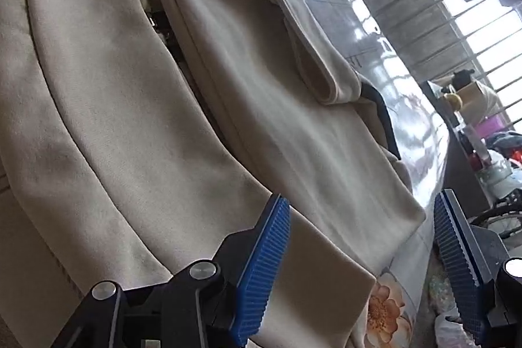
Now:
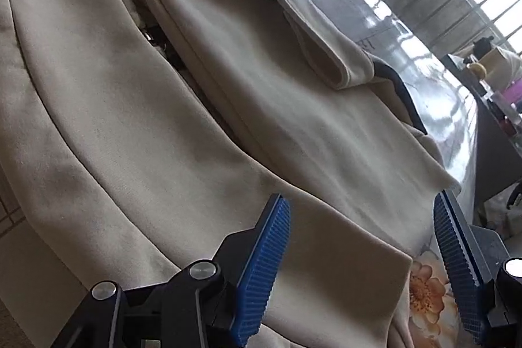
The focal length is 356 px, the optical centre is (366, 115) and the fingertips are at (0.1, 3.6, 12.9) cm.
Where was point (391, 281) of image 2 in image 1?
[354, 297]
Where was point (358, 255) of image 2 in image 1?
[326, 269]
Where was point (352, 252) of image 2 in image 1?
[322, 265]
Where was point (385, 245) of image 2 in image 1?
[352, 262]
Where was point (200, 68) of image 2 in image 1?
[199, 63]
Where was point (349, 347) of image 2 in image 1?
out of view
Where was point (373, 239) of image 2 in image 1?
[341, 255]
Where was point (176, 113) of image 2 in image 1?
[171, 105]
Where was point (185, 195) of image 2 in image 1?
[172, 190]
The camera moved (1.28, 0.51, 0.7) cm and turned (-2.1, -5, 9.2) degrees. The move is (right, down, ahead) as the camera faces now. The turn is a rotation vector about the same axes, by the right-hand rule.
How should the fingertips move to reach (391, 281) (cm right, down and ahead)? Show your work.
Match in image 1: (354, 297)
Lens distortion: noticeable, but triangulation still works here
With the camera's turn undone = (354, 297) rotated by (2.1, 5, -9.2) degrees = (413, 279)
Parallax in x = 413 - 391 = 22 px
Pixels from centre = 413 - 366 = 47 px
Depth = (focal length · move right - pixels from centre · move ahead) / parallax = (356 · 1.28 - 47 · 0.7) / 22 = (455.68 - 32.9) / 22 = 422.78 / 22 = 19.2 cm
Right of the camera ≈ 1.5 cm
Down from the camera ≈ 9.7 cm
From the fingertips = (right, down, depth) - fingertips = (1.5, 9.7, 19.2) - (0.1, 3.6, 12.9) = (1.4, 6.1, 6.3) cm
Would closing now pinch that exact spot? no
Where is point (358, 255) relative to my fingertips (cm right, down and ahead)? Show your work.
Match in image 1: (326, 269)
Lens distortion: noticeable, but triangulation still works here
With the camera's turn undone = (326, 269) rotated by (2.1, 5, -9.2) degrees = (381, 255)
Parallax in x = 381 - 358 = 23 px
Pixels from centre = 381 - 366 = 15 px
Depth = (focal length · move right - pixels from centre · move ahead) / parallax = (356 · 1.28 - 15 · 0.7) / 23 = (455.68 - 10.5) / 23 = 445.18 / 23 = 19.4 cm
Right of the camera ≈ -0.5 cm
Down from the camera ≈ 8.0 cm
From the fingertips = (right, down, depth) - fingertips = (-0.5, 8.0, 19.4) - (0.1, 3.6, 12.9) = (-0.6, 4.4, 6.5) cm
Would closing now pinch that exact spot? no
